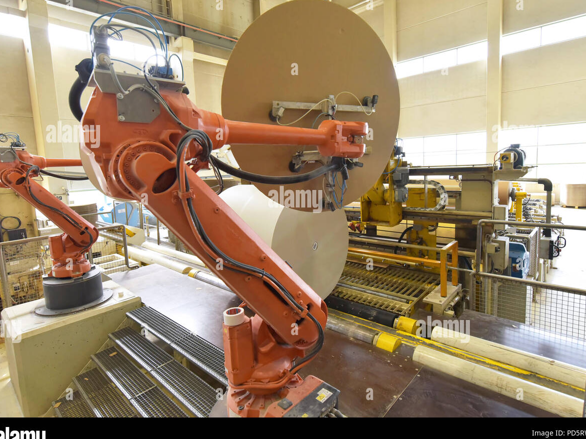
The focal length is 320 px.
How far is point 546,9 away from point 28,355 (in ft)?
47.3

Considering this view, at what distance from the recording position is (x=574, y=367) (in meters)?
2.15

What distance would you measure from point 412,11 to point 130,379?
14.5 meters

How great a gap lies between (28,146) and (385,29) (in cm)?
1269

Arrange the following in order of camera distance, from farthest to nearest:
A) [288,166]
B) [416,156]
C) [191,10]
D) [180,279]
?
[416,156] > [191,10] > [180,279] > [288,166]

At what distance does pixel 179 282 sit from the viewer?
416 cm

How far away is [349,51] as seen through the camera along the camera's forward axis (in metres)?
2.03

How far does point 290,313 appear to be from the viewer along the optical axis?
1.39m

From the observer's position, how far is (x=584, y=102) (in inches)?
389

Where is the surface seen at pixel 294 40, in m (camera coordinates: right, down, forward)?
(0.01, -1.00, 1.78)

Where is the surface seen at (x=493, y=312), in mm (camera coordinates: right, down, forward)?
(2761, 1287, 4353)

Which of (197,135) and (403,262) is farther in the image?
(403,262)

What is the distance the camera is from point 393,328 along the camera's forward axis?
297 cm

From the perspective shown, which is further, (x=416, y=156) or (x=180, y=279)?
(x=416, y=156)

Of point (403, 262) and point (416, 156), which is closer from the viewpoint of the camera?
point (403, 262)

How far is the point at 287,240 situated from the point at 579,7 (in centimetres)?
1268

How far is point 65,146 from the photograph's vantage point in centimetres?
917

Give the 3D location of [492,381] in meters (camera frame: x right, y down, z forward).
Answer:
(1.31, 1.07, 2.07)

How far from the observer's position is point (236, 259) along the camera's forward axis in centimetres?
124

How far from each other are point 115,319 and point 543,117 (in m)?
13.2

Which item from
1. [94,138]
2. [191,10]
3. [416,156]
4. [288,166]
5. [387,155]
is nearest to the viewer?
[94,138]

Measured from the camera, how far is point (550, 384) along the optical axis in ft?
6.79

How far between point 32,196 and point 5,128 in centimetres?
832
